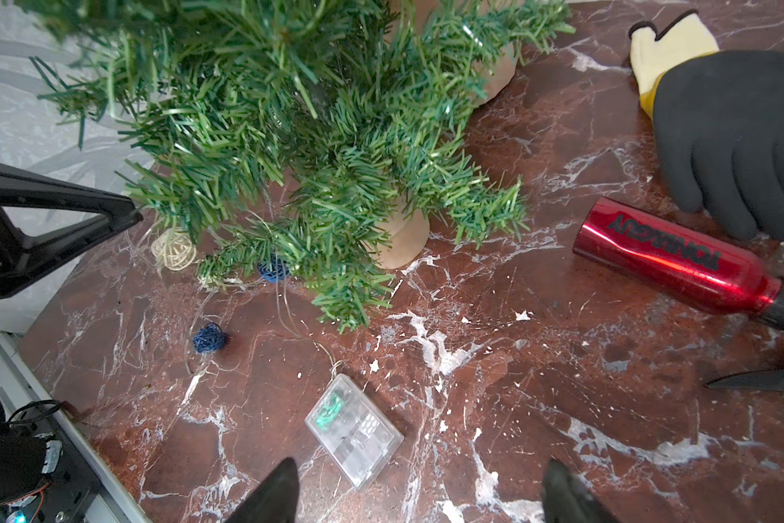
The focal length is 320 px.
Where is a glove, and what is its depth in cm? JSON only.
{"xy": [725, 102], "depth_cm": 26.4}
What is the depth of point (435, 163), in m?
0.21
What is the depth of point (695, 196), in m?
0.25
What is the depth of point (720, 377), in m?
0.23
